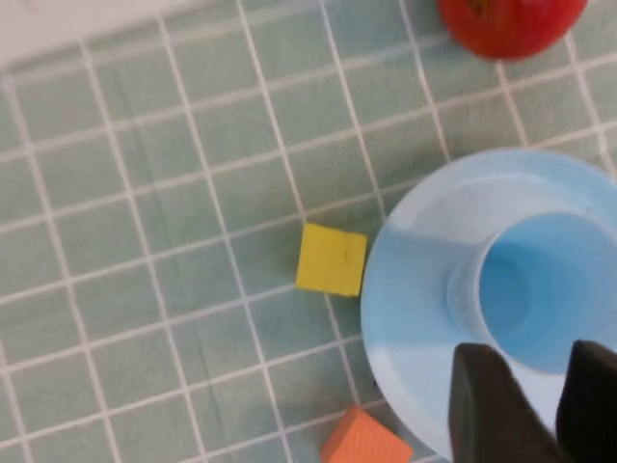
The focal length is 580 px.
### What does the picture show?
A dark gripper is over a light blue plate with a blue cup on it, on a green surface with a pale grid, near a yellow block, an orange block and a shiny red object.

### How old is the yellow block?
Can't tell from the photo.

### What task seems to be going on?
The gripper seems to be placing a cup on a plate or picking it up from there.

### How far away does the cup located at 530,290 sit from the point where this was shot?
Estimated at 14.3 inches.

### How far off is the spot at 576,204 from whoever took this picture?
Close to 14.3 inches.

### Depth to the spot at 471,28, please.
Estimated at 13.8 inches.

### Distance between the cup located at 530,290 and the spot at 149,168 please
Approximately 9.9 inches.

